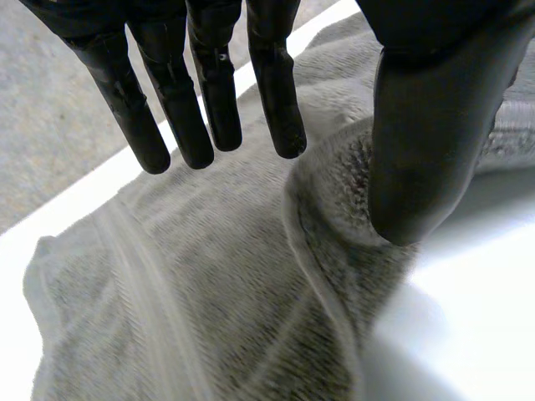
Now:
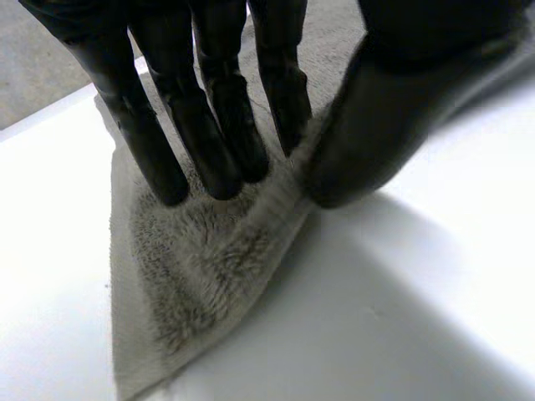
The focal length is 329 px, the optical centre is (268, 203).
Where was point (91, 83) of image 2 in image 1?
[41, 208]
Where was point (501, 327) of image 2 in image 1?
out of view
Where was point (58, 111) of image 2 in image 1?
[4, 248]
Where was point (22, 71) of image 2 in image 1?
out of view
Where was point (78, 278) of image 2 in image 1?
out of view
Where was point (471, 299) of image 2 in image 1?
out of view
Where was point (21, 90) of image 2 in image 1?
out of view
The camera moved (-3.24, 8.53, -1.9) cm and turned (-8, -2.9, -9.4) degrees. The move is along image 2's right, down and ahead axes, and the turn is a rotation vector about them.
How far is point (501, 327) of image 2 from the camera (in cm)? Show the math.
Match in image 1: out of view, so can't triangulate
Depth ≈ 11.2 cm
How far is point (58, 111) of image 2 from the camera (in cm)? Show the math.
Match in image 1: (4, 248)
Lens distortion: small
Corrected for the turn = (4, 248) rotated by (8, 2.9, 9.4) degrees = (30, 161)
Disparity in y = 161 - 111 = 50 px
Pixels from centre = 161 - 203 = -42 px
Depth = (focal length · move down - pixels from centre · move ahead) / disparity = (329 · 8.53 - (-42) · (-1.9)) / 50 = (2806.37 - 79.8) / 50 = 2726.57 / 50 = 54.5 cm
